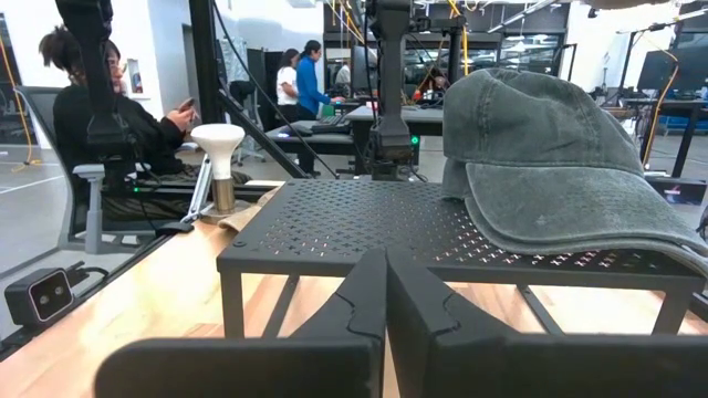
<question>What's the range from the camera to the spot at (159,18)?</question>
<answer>approx. 4148 mm</answer>
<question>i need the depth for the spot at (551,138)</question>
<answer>approx. 279 mm</answer>
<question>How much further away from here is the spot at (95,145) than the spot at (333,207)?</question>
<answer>approx. 395 mm</answer>
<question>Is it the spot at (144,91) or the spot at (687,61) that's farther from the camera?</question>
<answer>the spot at (144,91)</answer>
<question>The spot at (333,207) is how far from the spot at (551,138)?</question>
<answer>approx. 193 mm</answer>
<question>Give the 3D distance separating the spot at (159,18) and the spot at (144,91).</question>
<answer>approx. 868 mm</answer>
